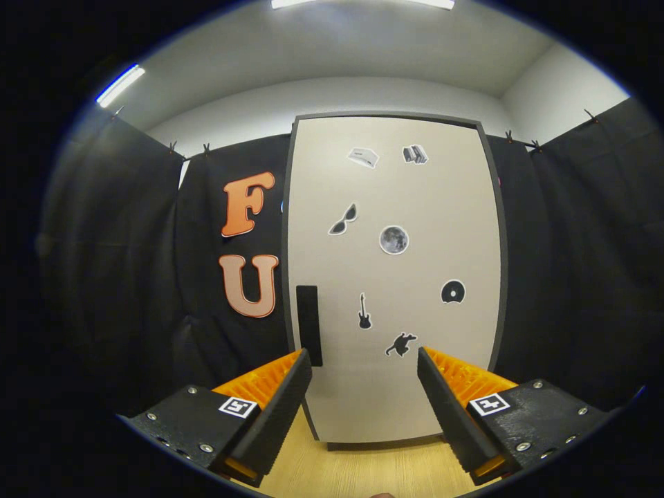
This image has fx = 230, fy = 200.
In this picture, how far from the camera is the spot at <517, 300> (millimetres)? The depth is 755 millimetres.
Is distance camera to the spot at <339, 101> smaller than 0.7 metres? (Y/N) N.
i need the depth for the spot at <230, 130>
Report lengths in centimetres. Looks like 114.2 centimetres.
